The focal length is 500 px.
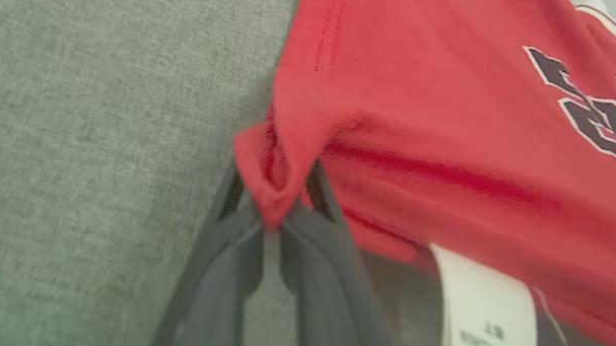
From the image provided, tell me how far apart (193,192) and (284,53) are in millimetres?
64

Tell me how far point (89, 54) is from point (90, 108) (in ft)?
0.06

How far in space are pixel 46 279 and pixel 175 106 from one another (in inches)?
2.25

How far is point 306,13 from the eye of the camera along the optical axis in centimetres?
18.1

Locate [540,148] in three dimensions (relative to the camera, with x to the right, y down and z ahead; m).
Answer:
(0.082, -0.009, 0.181)

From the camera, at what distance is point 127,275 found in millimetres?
108

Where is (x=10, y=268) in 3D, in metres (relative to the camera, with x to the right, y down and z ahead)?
(-0.061, 0.020, 0.097)

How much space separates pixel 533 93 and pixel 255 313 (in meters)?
0.16

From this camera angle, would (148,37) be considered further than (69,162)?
Yes

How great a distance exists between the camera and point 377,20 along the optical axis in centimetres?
19.8

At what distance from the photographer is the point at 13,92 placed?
0.11 m

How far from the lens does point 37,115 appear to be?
11.2 centimetres

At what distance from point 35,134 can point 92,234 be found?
2.8 cm

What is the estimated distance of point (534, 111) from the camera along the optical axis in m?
0.21

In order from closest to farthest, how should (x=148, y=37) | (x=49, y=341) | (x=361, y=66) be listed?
(x=49, y=341) → (x=148, y=37) → (x=361, y=66)

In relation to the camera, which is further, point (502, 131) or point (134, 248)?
point (502, 131)

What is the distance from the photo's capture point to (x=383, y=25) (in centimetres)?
19.7

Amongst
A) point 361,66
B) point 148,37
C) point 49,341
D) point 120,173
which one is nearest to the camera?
point 49,341

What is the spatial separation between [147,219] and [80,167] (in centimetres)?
2.0

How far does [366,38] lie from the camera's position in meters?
0.19

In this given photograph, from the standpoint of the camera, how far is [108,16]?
13.7 centimetres

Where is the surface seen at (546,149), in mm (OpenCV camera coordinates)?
(85, -9, 182)

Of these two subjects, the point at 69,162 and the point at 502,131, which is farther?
the point at 502,131
